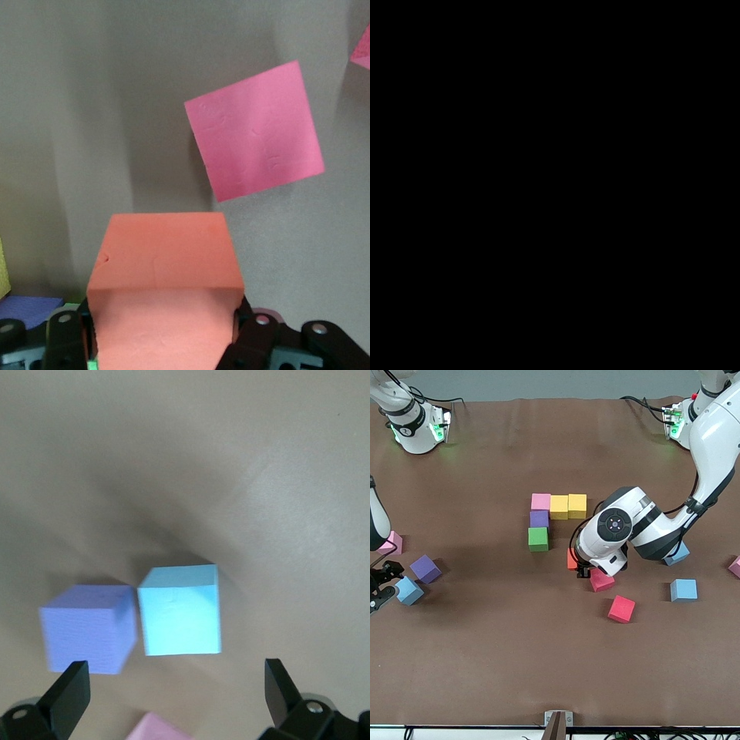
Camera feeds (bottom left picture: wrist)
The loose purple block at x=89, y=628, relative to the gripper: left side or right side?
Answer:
Pretty sure it's left.
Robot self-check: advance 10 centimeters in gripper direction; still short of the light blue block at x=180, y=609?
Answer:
Nope
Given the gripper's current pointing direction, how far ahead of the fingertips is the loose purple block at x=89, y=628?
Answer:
The loose purple block at x=89, y=628 is 8.0 centimeters ahead.
